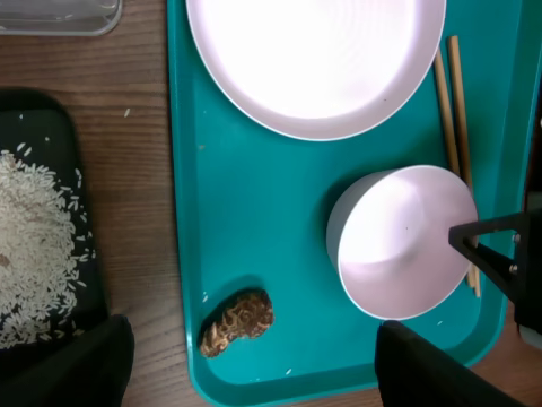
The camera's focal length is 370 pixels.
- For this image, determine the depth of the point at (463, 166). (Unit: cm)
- 33 cm
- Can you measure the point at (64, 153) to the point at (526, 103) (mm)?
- 374 mm
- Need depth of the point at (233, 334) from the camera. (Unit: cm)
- 28 cm
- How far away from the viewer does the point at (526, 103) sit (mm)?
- 324 mm
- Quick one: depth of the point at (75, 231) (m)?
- 0.25 m
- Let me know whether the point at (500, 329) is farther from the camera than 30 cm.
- yes
